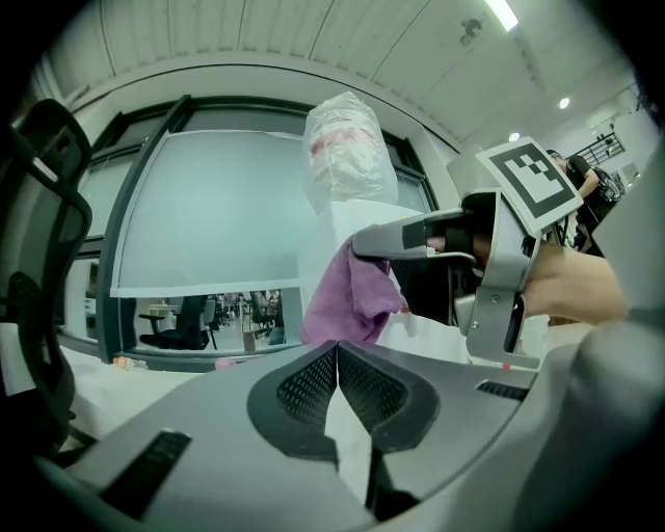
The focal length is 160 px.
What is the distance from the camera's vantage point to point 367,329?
0.145 metres

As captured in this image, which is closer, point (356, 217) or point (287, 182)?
point (356, 217)

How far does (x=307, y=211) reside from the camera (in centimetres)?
96.4

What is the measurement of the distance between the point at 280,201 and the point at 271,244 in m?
0.296

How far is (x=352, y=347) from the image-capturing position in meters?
0.092

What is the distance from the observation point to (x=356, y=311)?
0.475 feet

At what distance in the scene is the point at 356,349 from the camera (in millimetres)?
88

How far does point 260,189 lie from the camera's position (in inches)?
34.37

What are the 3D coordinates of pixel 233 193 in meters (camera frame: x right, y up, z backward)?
(-0.605, 0.432, -0.801)

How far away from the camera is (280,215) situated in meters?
0.890

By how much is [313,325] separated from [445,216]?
0.493 feet

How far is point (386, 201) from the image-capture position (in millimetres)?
340

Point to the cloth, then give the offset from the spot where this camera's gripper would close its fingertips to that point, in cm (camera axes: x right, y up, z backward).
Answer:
(353, 295), offset (1.1, 2.4, -3.9)

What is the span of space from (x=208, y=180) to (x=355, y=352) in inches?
46.78

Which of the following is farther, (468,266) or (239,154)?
(239,154)

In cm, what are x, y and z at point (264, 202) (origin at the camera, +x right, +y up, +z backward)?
(-42.1, 38.5, -86.8)

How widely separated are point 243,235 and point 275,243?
186mm

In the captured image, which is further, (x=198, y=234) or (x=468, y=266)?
(x=198, y=234)
